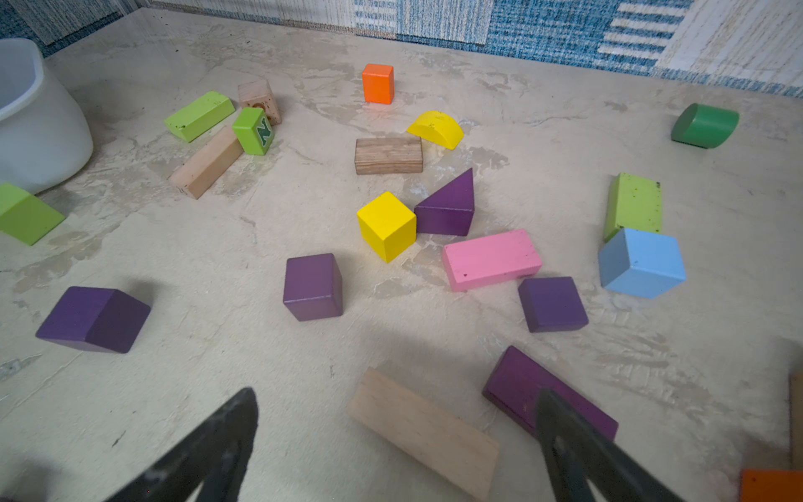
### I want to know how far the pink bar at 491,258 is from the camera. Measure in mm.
192

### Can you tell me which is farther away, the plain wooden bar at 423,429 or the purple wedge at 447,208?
purple wedge

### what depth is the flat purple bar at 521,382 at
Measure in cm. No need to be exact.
15

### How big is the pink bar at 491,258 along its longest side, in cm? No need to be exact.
6

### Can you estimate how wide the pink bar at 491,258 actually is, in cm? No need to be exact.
3

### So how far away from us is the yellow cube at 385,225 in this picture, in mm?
190

